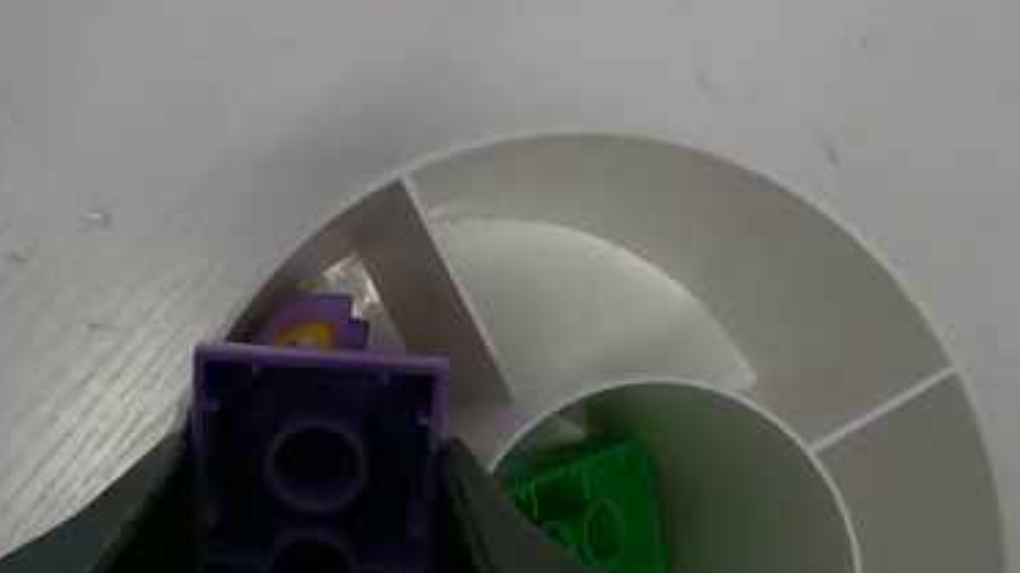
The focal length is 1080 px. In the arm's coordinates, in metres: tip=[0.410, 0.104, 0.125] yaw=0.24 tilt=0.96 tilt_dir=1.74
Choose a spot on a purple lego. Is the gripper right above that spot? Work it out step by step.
Purple lego: at (316, 445)
Where the gripper would land: (315, 457)
Gap right in the image ≈ 0.000 m
Gap up in the image ≈ 0.002 m
Image right, in the arm's axes = (cos(yaw), sin(yaw)) = (cos(0.24), sin(0.24)) = (0.971, 0.238)
Image up, in the arm's axes = (-sin(yaw), cos(yaw)) = (-0.238, 0.971)
Move = gap right * image right + gap up * image up = 0.000 * (0.971, 0.238) + 0.002 * (-0.238, 0.971) = (0.000, 0.002) m
Target = tip + move = (0.410, 0.104) + (0.000, 0.002) = (0.410, 0.106) m
Distance to move = sqrt(0.000^2 + 0.002^2) = 0.002 m
Lined up (within 0.02 m)? 0.002 < 0.02, so yes
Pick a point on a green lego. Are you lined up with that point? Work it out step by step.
Green lego: at (585, 494)
Where the gripper would land: (315, 457)
Gap right in the image ≈ 0.055 m
Gap up in the image ≈ -0.009 m
Image right, in the arm's axes = (cos(yaw), sin(yaw)) = (cos(0.24), sin(0.24)) = (0.971, 0.238)
Image up, in the arm's axes = (-sin(yaw), cos(yaw)) = (-0.238, 0.971)
Move = gap right * image right + gap up * image up = 0.055 * (0.971, 0.238) + (-0.009) * (-0.238, 0.971) = (0.056, 0.004) m
Target = tip + move = (0.410, 0.104) + (0.056, 0.004) = (0.466, 0.108) m
Distance to move = sqrt(0.056^2 + 0.004^2) = 0.056 m
Lined up (within 0.02 m)? 0.056 >= 0.02, so no
